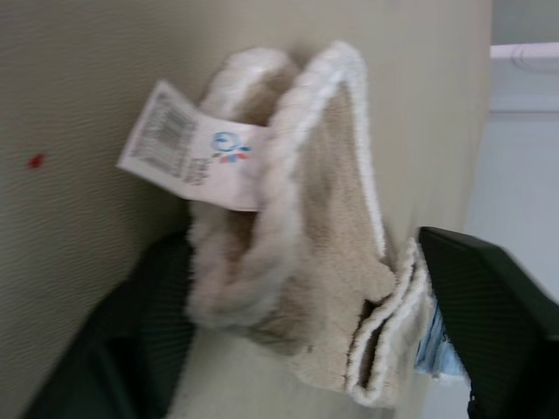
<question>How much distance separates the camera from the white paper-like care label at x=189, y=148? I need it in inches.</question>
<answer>3.2 inches</answer>
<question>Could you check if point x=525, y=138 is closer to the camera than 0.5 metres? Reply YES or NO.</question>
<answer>NO</answer>
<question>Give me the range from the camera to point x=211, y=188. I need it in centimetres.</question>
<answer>8.1 centimetres</answer>
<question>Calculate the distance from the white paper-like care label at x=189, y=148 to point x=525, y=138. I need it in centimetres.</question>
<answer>97.9 centimetres</answer>
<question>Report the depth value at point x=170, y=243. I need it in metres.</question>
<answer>0.077 metres</answer>
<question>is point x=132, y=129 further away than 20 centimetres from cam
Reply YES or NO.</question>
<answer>NO</answer>
